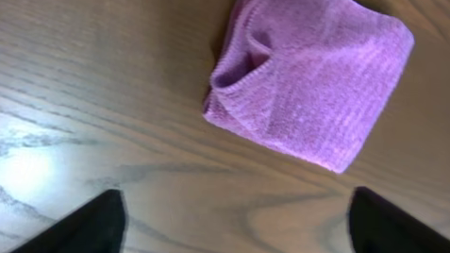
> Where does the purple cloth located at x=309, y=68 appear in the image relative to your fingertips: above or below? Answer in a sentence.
In the image, the purple cloth located at x=309, y=68 is above the fingertips.
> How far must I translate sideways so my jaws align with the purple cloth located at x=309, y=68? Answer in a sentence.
Lining my fingers up with the purple cloth takes a sideways move of 5.8 centimetres to the right.
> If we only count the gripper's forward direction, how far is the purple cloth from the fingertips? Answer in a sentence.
Moving straight along its axis, the tool tip reaches the level of the purple cloth after 14.2 centimetres.
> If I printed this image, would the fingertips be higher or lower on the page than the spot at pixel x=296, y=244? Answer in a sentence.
In the image, the fingertips appear higher than the spot at pixel x=296, y=244.
